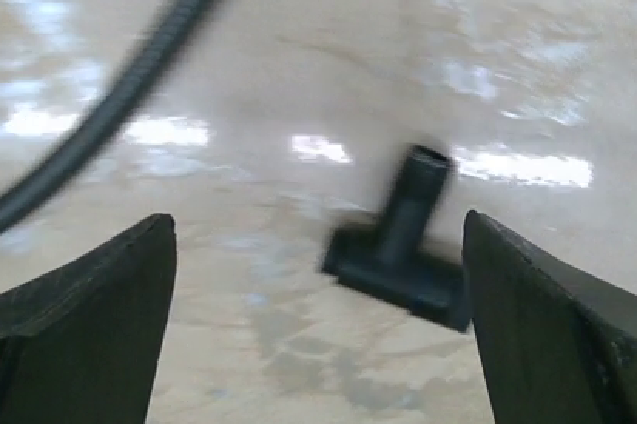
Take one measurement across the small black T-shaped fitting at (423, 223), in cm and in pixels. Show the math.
Real size ≈ 6.0 cm
Opposite edges: (391, 303), (450, 160)
Apparent size = √((450 − 391)² + (303 − 160)²) = 155 px
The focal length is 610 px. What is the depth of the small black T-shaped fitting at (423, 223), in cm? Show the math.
Depth = focal length × real size ÷ apparent size = 610 × 6.0 ÷ 155 = 23.6 cm
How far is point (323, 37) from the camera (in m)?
0.229
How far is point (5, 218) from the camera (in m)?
0.259
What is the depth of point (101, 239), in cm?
26.2
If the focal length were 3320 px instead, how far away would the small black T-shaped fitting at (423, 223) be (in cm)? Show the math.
Depth = focal length × real size ÷ apparent size = 3320 × 6.0 ÷ 155 = 128.5 cm
